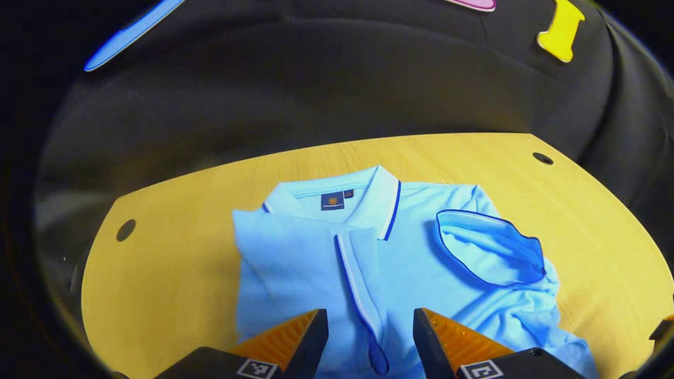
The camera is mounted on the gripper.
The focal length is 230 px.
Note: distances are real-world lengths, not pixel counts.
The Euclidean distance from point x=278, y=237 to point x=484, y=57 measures 445 mm.
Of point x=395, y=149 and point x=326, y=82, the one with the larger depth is point x=395, y=149.
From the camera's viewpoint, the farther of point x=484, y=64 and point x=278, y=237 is point x=484, y=64.
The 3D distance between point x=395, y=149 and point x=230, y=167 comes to 290 mm.
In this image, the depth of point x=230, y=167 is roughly 372 mm.
